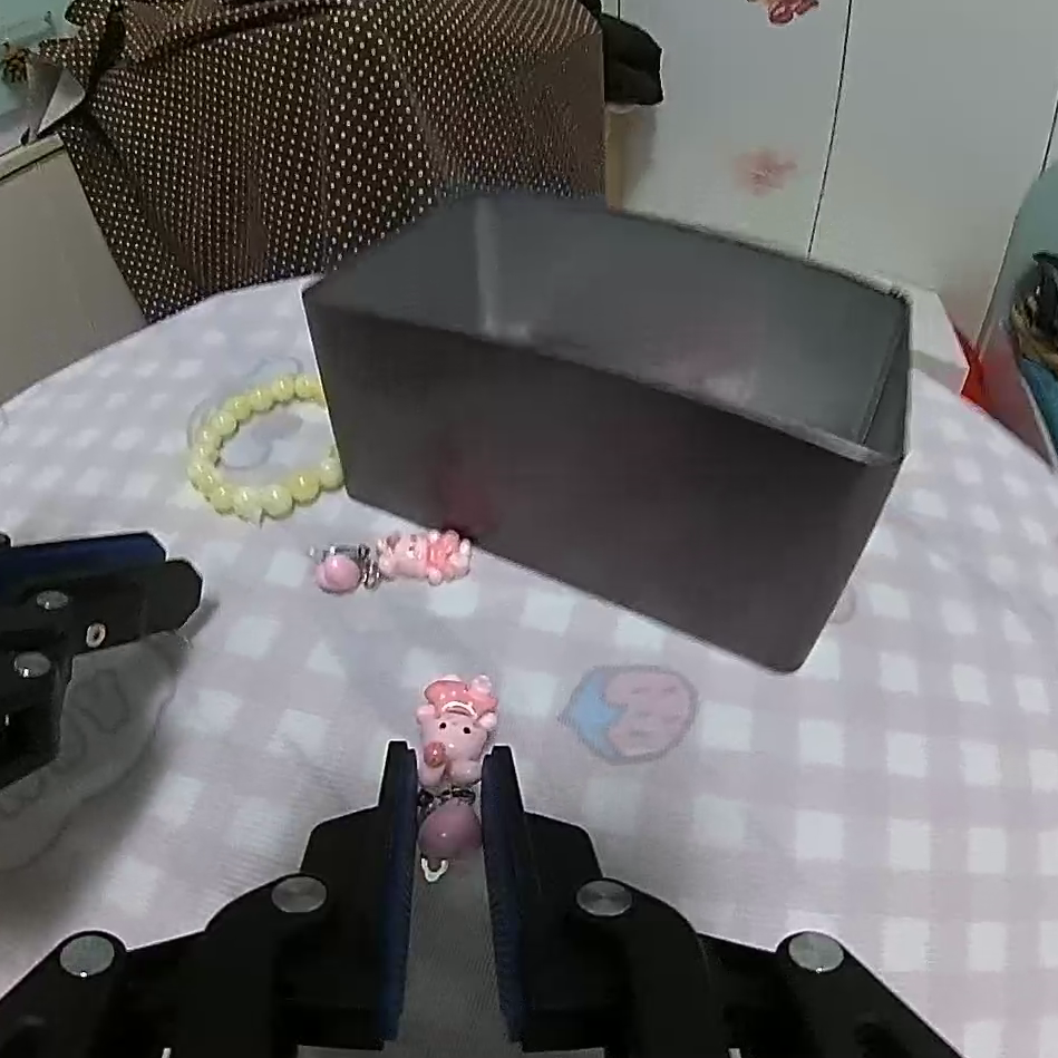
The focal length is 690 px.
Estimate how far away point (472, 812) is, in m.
0.126
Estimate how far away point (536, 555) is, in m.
0.177
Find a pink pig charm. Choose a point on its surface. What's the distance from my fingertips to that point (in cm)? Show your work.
Where the fingertips would meet: pixel (451, 784), depth ≈ 12.9 cm
Pink pig charm: pixel (436, 560), depth ≈ 18.2 cm
Forward = object depth − fingertip depth = 18.2 − 12.9 = 5.3 cm
Right of the fingertips ≈ -0.3 cm
Down from the fingertips ≈ -4.6 cm
Straight-line distance = √(forward² + right² + down²) = √(5.3² + (-0.3)² + (-4.6)²) = 7.0 cm
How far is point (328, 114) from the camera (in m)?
0.483
